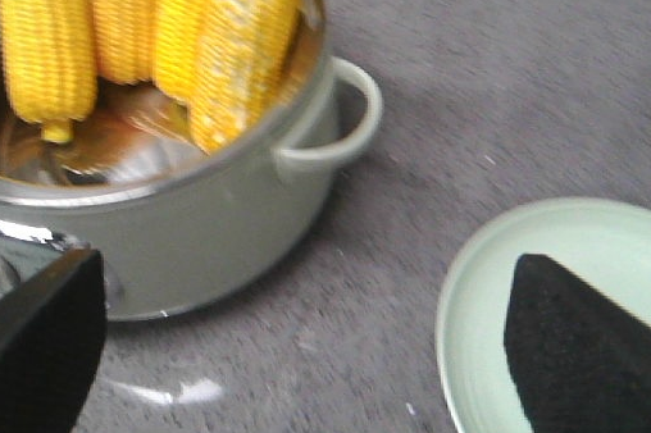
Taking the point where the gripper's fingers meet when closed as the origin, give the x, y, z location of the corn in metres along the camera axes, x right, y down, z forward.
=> (-0.153, -0.090, 0.244)
